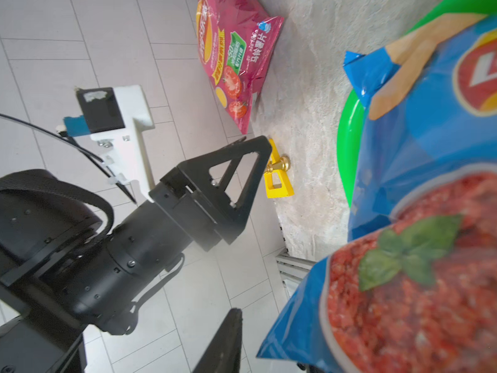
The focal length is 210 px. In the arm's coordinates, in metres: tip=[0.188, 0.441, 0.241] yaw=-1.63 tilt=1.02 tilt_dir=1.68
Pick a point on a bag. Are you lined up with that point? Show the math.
Bag: pixel (237, 30)
Spot straight below the gripper: (482, 176)
Error right in the picture ≈ -0.356 m
Error up in the picture ≈ 0.109 m
Picture right, in the arm's axes = (cos(yaw), sin(yaw)) = (cos(-1.63), sin(-1.63)) = (-0.059, -0.998)
Picture up, in the arm's axes = (-sin(yaw), cos(yaw)) = (0.998, -0.059)
Move = error right * picture right + error up * picture up = -0.356 * (-0.059, -0.998) + 0.109 * (0.998, -0.059) = (0.130, 0.349) m
New position = tip + move = (0.188, 0.441) + (0.130, 0.349) = (0.318, 0.790) m
Distance to move = sqrt(0.130^2 + 0.349^2) = 0.372 m
Lined up (within 0.02 m)? 0.372 >= 0.02, so no
